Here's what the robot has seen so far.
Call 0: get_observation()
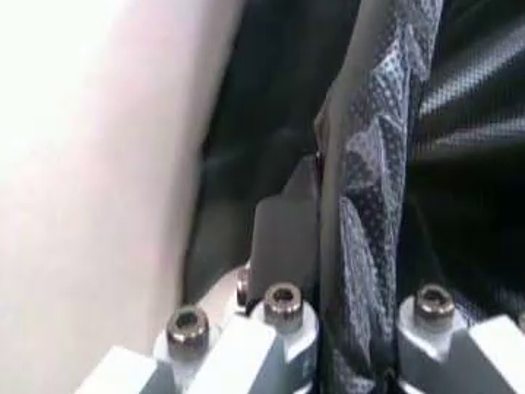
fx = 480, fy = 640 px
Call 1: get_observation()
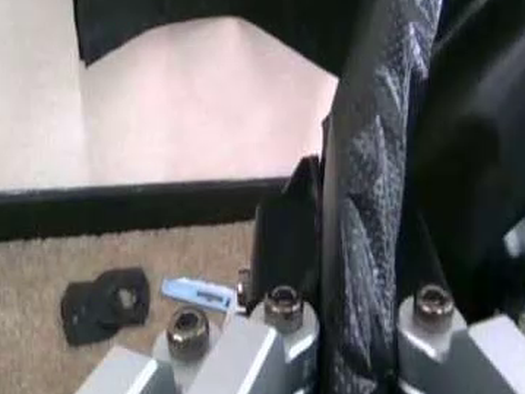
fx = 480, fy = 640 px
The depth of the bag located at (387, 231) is 3.5 in.
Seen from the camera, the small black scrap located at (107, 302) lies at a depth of 20.4 in.
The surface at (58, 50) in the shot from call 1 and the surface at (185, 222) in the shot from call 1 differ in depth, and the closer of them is the surface at (58, 50) in the shot from call 1.
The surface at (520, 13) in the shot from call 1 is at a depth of 5.0 in.
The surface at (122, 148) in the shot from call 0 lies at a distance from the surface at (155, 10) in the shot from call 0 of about 3.6 in.
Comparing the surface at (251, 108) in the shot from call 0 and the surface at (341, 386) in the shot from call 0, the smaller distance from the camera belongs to the surface at (341, 386) in the shot from call 0.
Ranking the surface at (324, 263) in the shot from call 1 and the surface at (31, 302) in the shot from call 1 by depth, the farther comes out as the surface at (31, 302) in the shot from call 1.
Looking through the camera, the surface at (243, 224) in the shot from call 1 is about 24.9 in away.
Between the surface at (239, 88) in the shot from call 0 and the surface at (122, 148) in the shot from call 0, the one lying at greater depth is the surface at (122, 148) in the shot from call 0.
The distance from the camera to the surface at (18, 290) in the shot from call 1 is 19.6 in.
